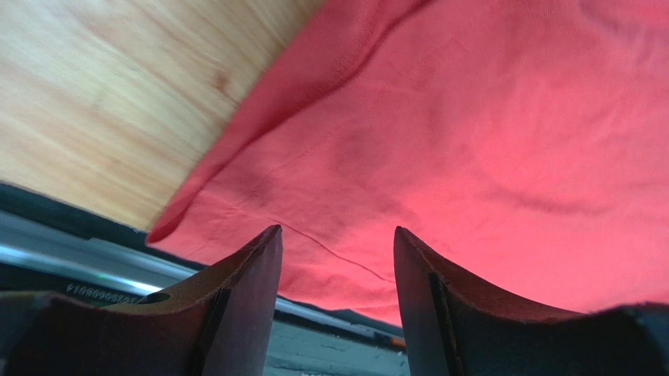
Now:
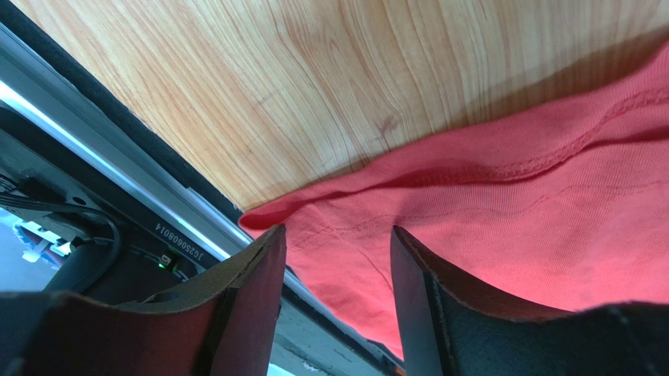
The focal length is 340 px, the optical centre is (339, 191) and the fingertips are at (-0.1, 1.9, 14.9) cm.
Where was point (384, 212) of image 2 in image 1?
[268, 168]
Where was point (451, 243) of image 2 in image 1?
[342, 173]
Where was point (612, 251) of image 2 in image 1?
[469, 120]
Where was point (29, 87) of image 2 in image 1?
out of view
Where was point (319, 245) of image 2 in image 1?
[233, 231]
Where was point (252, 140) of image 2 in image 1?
[112, 148]
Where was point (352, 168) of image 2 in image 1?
[217, 137]
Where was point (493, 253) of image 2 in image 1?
[382, 167]
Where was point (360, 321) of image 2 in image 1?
[315, 293]
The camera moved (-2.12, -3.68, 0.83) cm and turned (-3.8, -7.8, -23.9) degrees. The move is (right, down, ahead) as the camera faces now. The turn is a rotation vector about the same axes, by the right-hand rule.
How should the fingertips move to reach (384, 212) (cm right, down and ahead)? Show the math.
Same point in image 1: (268, 168)
Lens distortion: small
Corrected for the turn = (268, 168) rotated by (3.8, 7.8, 23.9) degrees = (333, 129)
Disparity in y = 129 - 212 = -83 px
Pixels from centre = 129 - 191 = -62 px
Depth = (focal length * move down - pixels from centre * move ahead) / disparity = (340 * (-3.68) - (-62) * 0.83) / (-83) = (-1251.2 - (-51.46)) / (-83) = -1199.74 / (-83) = 14.5 cm
Right of the camera = (x - centre x) * depth / focal length = (384 - 339) * 14.5 / 340 = 1.9 cm
Down from the camera = (y - centre y) * depth / focal length = (212 - 191) * 14.5 / 340 = 0.9 cm
Offset = (right, down, depth) - fingertips = (1.9, 0.9, 14.5) - (-0.1, 1.9, 14.9) = (2.0, -1.0, -0.4) cm
Between the fingers? maybe
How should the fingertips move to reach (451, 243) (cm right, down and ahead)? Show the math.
Same point in image 1: (342, 173)
Lens distortion: small
Corrected for the turn = (342, 173) rotated by (3.8, 7.8, 23.9) degrees = (399, 163)
Disparity in y = 163 - 243 = -80 px
Pixels from centre = 163 - 191 = -28 px
Depth = (focal length * move down - pixels from centre * move ahead) / disparity = (340 * (-3.68) - (-28) * 0.83) / (-80) = (-1251.2 - (-23.24)) / (-80) = -1227.96 / (-80) = 15.3 cm
Right of the camera = (x - centre x) * depth / focal length = (451 - 339) * 15.3 / 340 = 5.0 cm
Down from the camera = (y - centre y) * depth / focal length = (243 - 191) * 15.3 / 340 = 2.3 cm
Offset = (right, down, depth) - fingertips = (5.0, 2.3, 15.3) - (-0.1, 1.9, 14.9) = (5.1, 0.4, 0.4) cm
Between the fingers? no
